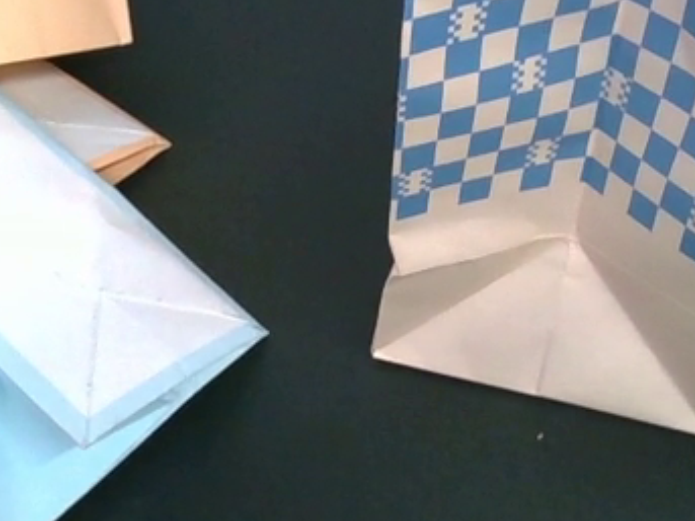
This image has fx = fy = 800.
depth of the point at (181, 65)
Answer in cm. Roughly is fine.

approximately 50 cm

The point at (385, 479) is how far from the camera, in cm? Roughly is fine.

approximately 33 cm

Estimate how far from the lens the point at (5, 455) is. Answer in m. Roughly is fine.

approximately 0.32 m

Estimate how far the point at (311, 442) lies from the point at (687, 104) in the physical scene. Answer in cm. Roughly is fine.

approximately 20 cm

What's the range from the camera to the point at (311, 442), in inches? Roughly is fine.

approximately 13 in

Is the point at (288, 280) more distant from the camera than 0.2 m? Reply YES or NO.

YES

